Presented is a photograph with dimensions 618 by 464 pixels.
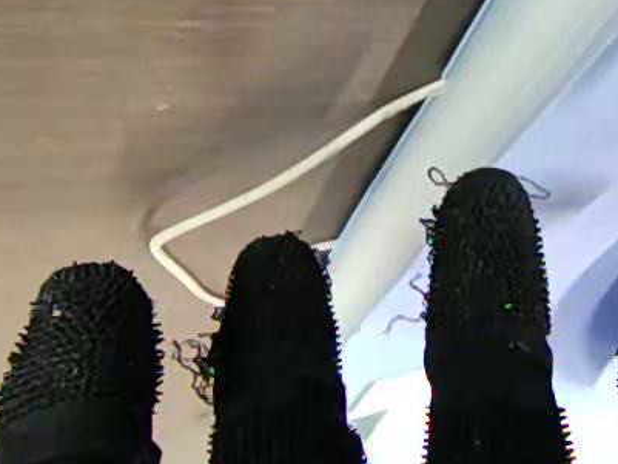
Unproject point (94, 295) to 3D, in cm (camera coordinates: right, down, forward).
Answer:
(-2.6, 0.7, 11.6)

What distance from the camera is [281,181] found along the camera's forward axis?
0.609 ft

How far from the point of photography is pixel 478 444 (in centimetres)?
11.2

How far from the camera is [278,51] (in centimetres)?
14.6

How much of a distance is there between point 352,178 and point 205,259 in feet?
0.140

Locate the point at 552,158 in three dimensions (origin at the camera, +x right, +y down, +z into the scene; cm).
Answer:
(4.5, -1.3, 15.0)

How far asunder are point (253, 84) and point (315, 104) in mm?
15

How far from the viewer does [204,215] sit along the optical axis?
7.54 inches

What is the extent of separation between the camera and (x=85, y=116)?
151 millimetres

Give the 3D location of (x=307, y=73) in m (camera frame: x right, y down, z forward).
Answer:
(0.000, -0.029, 0.153)

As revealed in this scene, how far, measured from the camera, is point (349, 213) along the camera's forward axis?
196mm

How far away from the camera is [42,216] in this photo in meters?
0.176

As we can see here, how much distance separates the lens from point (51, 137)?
0.154 m

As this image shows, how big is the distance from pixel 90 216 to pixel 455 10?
0.084 m

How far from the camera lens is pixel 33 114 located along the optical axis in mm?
148
